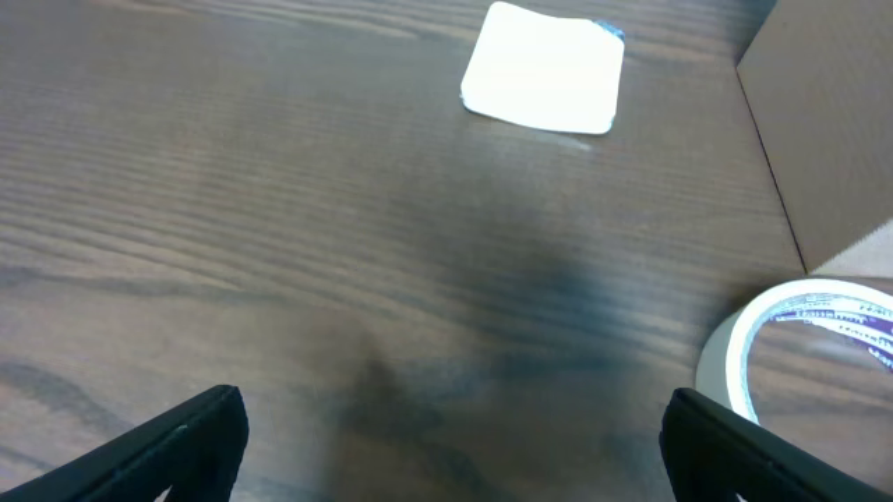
Input: How far apart sideways are the gripper tips and the white tape roll seen at column 839, row 306, and in what direction?
Output: 0.148 meters right, more or less.
Input: The white tape roll seen at column 839, row 306: how far in front of the fingers, along the direction the hand points?
Output: I'd say 0.073 meters.
